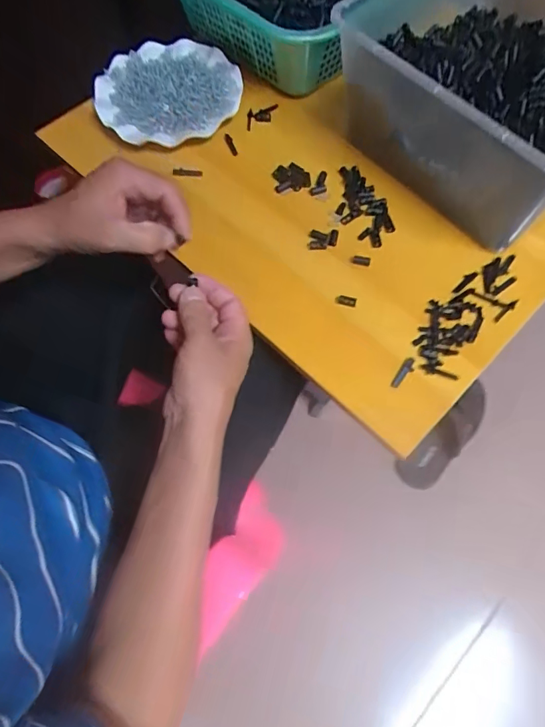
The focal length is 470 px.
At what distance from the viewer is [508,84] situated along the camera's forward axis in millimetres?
558

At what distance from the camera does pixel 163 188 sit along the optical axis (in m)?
0.384

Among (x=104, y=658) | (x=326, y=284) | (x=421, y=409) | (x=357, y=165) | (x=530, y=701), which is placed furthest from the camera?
(x=530, y=701)

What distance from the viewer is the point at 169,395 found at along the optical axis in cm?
38.1

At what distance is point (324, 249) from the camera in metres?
0.527

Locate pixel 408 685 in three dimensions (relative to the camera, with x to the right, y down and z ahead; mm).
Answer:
(365, 864, 1273)

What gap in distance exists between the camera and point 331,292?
19.99 inches

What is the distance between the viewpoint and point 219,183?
1.883 feet

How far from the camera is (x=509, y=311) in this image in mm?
496

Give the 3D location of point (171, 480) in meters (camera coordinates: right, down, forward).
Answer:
(-0.079, 0.091, 0.369)

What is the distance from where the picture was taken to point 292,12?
2.000 ft

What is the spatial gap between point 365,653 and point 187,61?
1446 mm

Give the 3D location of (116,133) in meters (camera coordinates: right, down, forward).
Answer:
(-0.189, -0.280, 0.576)

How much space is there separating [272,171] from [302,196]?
0.049 meters

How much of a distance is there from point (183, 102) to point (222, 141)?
0.068 meters

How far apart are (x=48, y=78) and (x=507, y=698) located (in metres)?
1.562

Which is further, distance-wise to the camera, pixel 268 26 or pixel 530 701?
pixel 530 701

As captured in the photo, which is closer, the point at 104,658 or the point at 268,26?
the point at 104,658

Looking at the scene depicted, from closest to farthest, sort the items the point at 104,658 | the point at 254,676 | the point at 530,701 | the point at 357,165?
the point at 104,658
the point at 357,165
the point at 530,701
the point at 254,676

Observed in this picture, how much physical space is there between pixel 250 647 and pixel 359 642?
318 mm

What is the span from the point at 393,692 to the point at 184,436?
4.142 ft

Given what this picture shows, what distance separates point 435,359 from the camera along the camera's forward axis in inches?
18.51

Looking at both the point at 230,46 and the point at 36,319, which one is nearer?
the point at 36,319
